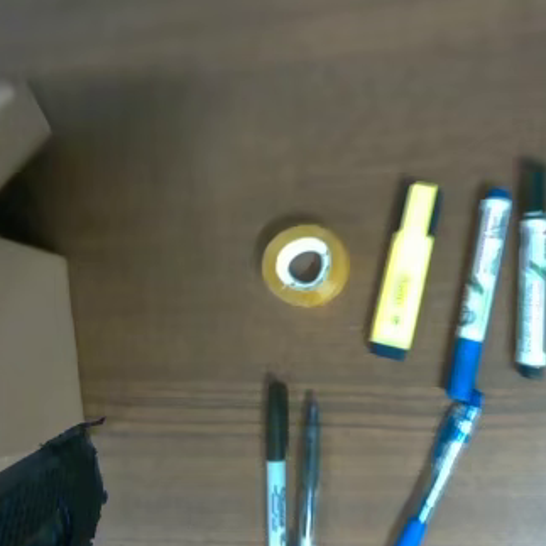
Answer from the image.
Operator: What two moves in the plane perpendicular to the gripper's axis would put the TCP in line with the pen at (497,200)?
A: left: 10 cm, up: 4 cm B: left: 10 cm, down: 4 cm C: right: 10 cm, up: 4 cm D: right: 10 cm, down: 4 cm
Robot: D
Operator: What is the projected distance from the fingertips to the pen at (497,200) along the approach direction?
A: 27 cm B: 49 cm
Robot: A
